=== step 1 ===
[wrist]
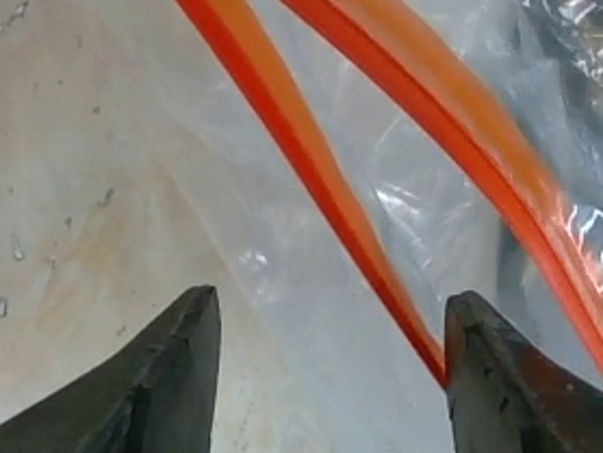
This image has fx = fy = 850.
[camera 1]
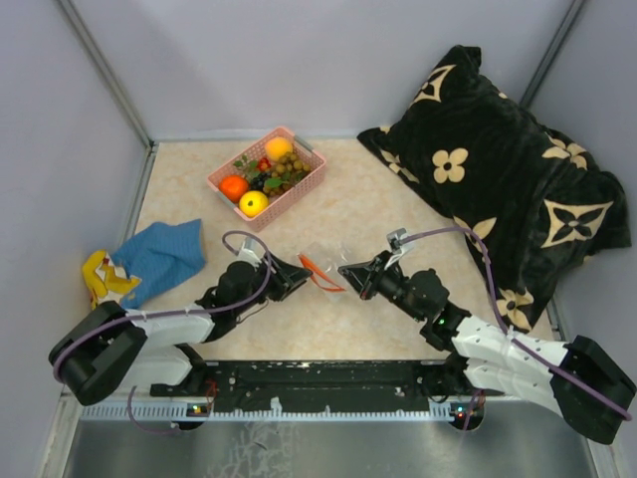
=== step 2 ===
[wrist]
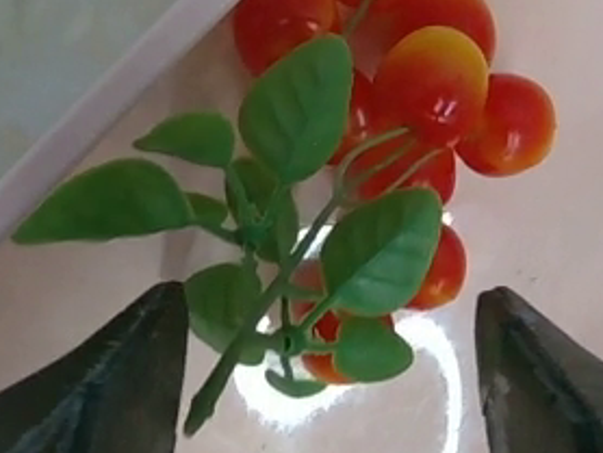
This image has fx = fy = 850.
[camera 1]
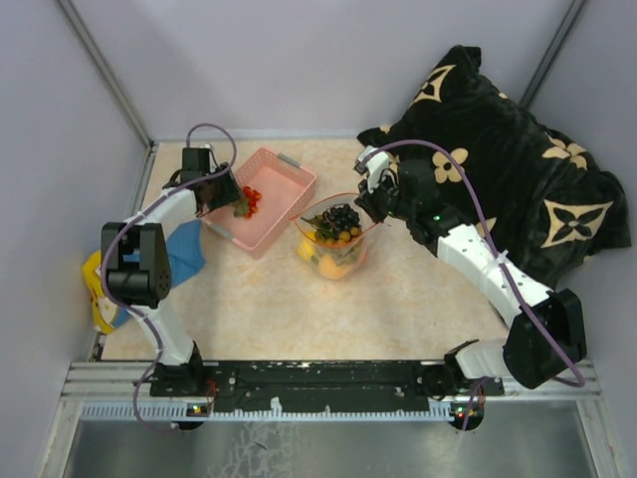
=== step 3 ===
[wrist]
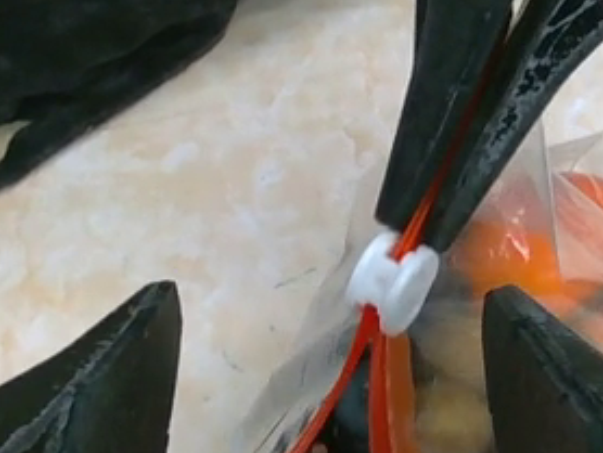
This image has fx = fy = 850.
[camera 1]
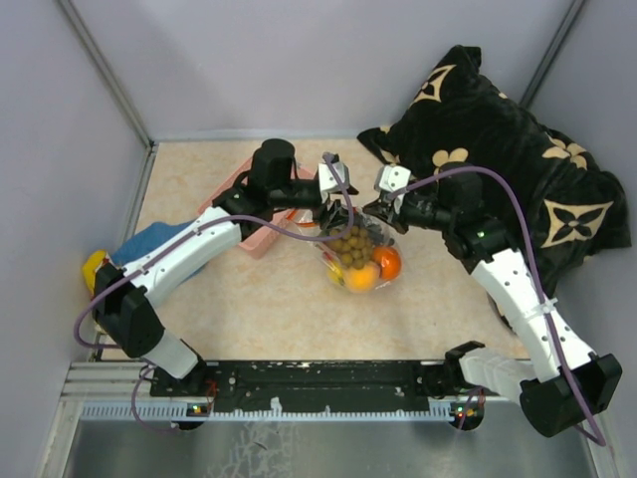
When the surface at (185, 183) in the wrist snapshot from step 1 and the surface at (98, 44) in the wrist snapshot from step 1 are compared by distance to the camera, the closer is the surface at (98, 44) in the wrist snapshot from step 1.
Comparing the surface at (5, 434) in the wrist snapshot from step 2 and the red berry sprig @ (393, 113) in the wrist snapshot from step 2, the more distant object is the red berry sprig @ (393, 113) in the wrist snapshot from step 2.
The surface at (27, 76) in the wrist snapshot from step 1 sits 18.8 cm from the camera.
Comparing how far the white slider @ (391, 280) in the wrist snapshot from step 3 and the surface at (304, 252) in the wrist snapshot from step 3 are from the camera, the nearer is the white slider @ (391, 280) in the wrist snapshot from step 3.
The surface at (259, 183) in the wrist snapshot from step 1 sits 28.2 cm from the camera.
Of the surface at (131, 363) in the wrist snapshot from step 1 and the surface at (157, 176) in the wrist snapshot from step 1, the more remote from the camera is the surface at (157, 176) in the wrist snapshot from step 1.
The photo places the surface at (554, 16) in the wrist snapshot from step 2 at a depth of 21.9 cm.
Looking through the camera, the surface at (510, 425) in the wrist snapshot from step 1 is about 9.2 cm away.
